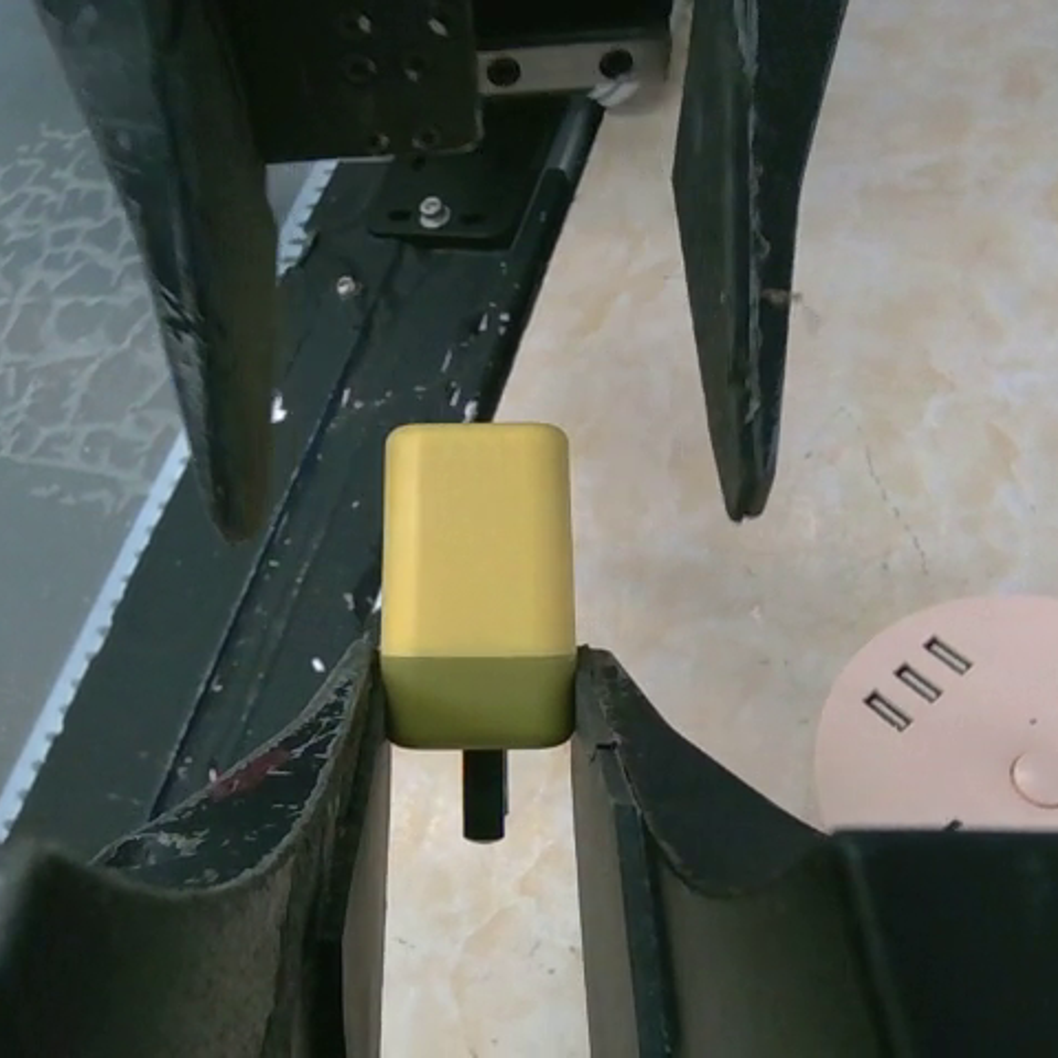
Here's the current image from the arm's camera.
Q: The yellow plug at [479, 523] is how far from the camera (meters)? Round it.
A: Around 0.13 m.
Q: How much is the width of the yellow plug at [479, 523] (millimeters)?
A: I'd put it at 25 mm.
